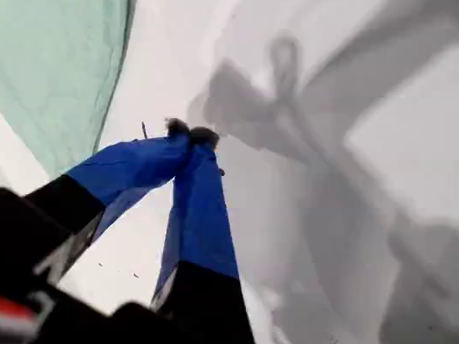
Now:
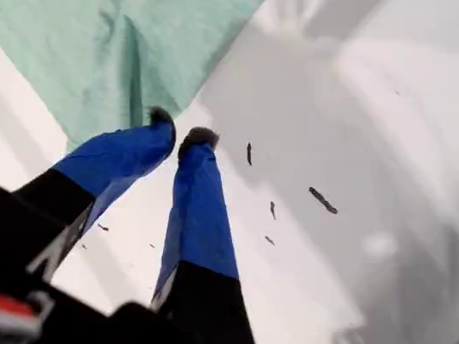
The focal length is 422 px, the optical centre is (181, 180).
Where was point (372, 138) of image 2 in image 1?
[224, 79]
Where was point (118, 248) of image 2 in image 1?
[74, 275]
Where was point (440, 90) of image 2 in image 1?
[260, 6]
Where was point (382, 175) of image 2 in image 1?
[243, 116]
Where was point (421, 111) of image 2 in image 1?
[252, 34]
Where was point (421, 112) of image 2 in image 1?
[253, 35]
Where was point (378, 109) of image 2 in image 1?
[220, 47]
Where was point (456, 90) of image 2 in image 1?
out of view
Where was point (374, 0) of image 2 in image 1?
out of view
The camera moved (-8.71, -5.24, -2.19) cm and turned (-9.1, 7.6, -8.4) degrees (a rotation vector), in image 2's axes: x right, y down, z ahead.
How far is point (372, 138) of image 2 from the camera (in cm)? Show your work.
In image 1: (224, 79)
Lens distortion: small
With the camera's turn undone = (224, 79) rotated by (9.1, -7.6, 8.4) degrees = (189, 10)
Shift in x = 189 - 372 = -183 px
Pixels from centre = 189 - 181 = 8 px
Depth = (focal length * move right - pixels from centre * move ahead) / shift = (422 * (-8.71) - 8 * (-2.19)) / (-183) = (-3675.62 - (-17.52)) / (-183) = -3658.1 / (-183) = 20.0 cm
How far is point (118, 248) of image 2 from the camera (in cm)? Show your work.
In image 1: (74, 275)
Lens distortion: small
With the camera's turn undone = (74, 275) rotated by (9.1, -7.6, 8.4) degrees = (7, 188)
Shift in x = 7 - 118 = -111 px
Pixels from centre = 7 - 181 = -174 px
Depth = (focal length * move right - pixels from centre * move ahead) / shift = (422 * (-8.71) - (-174) * (-2.19)) / (-111) = (-3675.62 - 381.06) / (-111) = -4056.68 / (-111) = 36.5 cm
